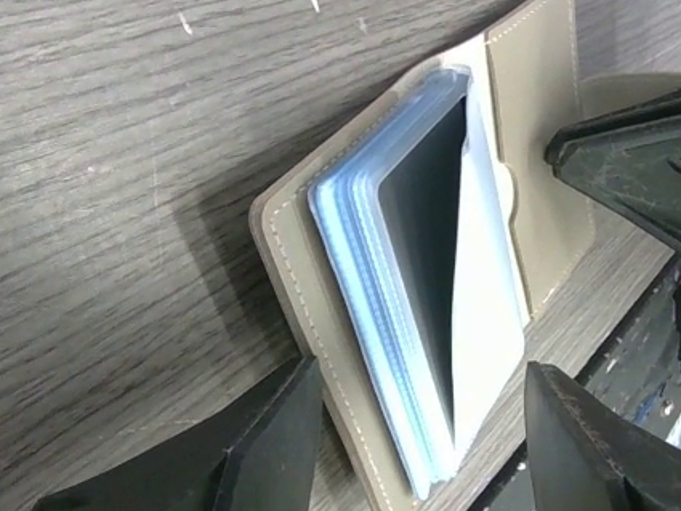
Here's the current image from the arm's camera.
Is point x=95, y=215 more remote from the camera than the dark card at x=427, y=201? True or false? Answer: false
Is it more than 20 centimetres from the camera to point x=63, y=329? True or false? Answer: false
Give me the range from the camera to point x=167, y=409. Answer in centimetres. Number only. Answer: 14.3
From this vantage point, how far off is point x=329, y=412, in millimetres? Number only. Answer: 175
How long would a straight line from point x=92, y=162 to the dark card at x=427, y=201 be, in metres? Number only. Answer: 0.075
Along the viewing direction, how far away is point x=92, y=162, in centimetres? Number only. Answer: 12.7
